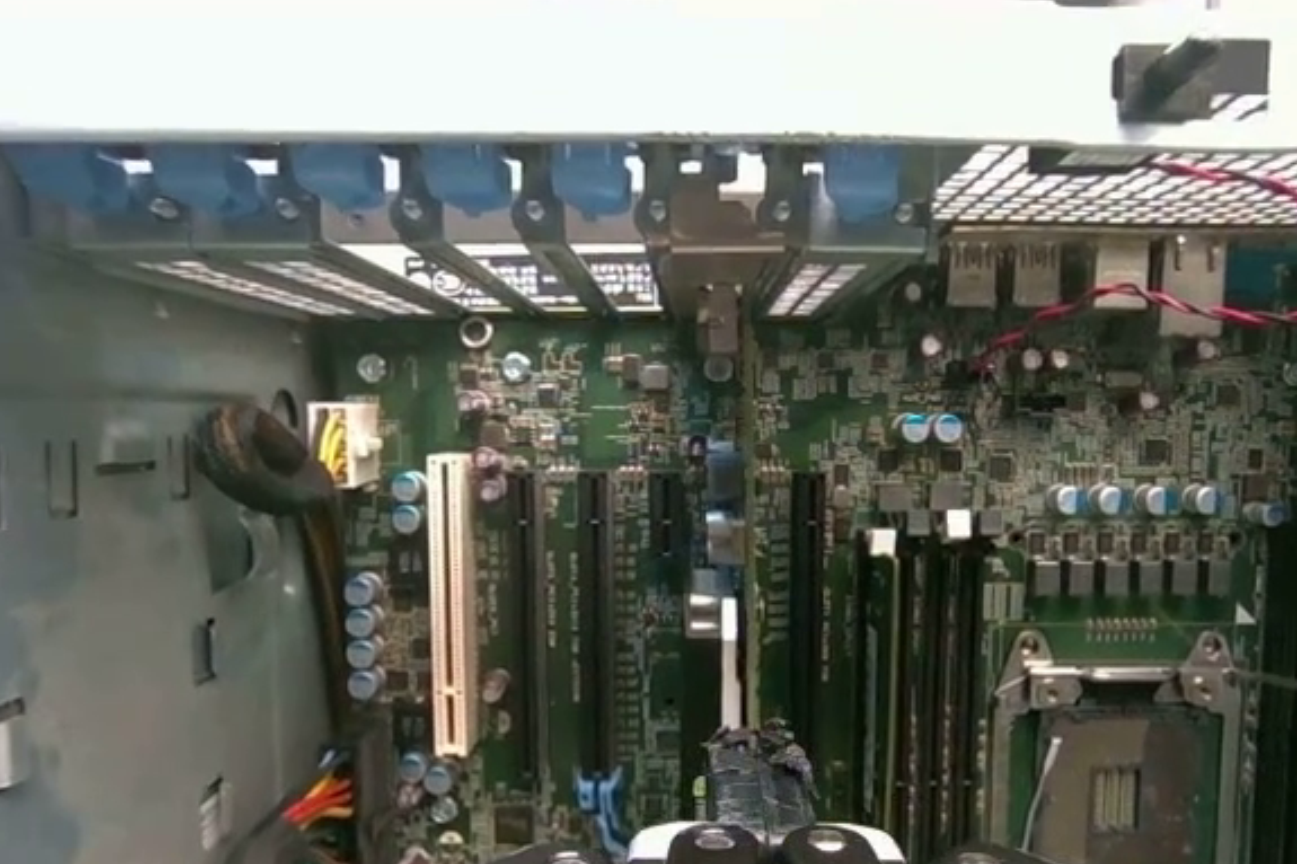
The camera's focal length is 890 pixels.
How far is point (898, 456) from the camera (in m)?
0.26
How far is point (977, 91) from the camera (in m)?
0.11
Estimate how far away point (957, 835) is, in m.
0.27
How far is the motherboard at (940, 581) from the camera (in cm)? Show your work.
Physical span ≈ 27.4 cm
Edge pixels: (350, 569), (1268, 588)
Span in pixels = √((1268 − 350)² + (588 − 569)²) = 918 px
Depth = focal length × physical span / span in pixels = 890 × 27.4 / 918 = 26.6 cm
